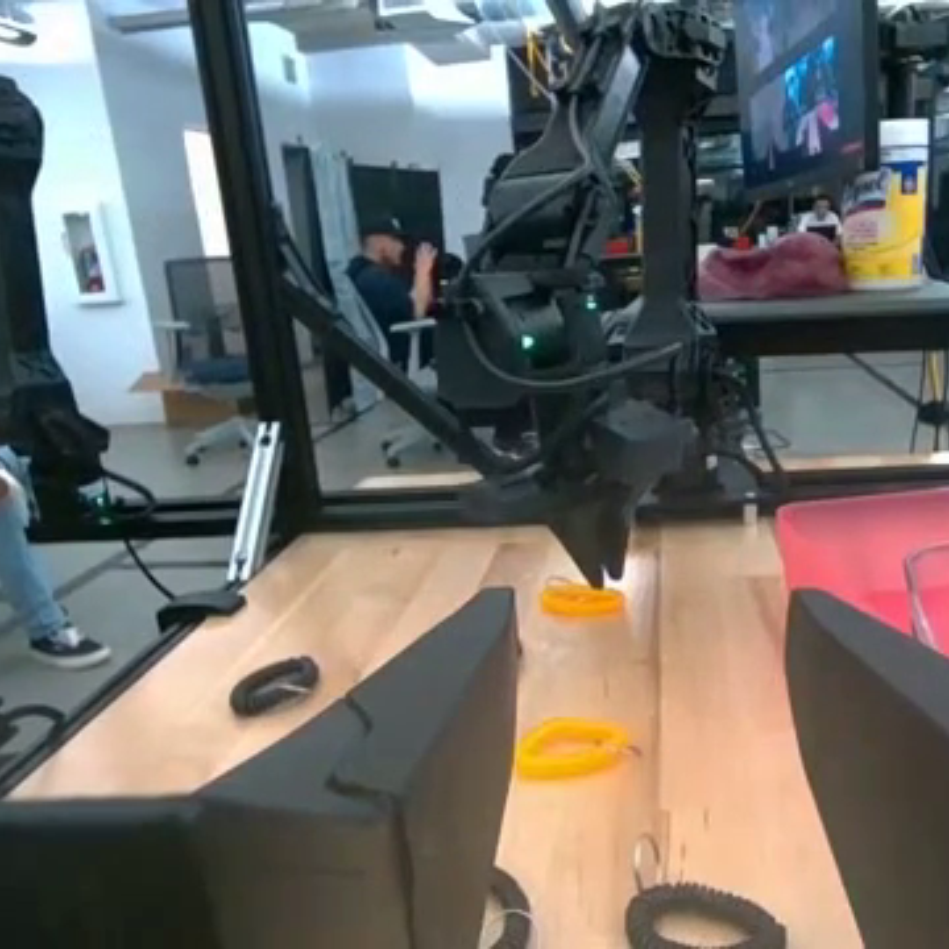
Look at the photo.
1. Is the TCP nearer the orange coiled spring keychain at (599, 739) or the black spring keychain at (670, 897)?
The black spring keychain.
